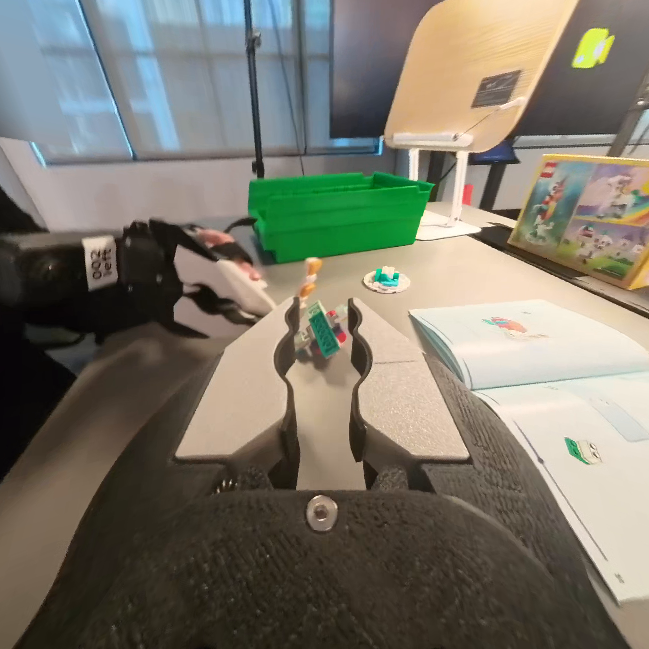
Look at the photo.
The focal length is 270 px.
please estimate depth for the table at pixel x=175, y=368
A) 40 millimeters
B) 135 millimeters
C) 73 millimeters
D) 249 millimeters
D
Check whether the distance from the camera to the lego model at pixel x=321, y=333 is below 140 millimeters.
A) Yes
B) No
B
Estimate depth: the small round build at pixel x=386, y=279.
A) 368 millimeters
B) 747 millimeters
A
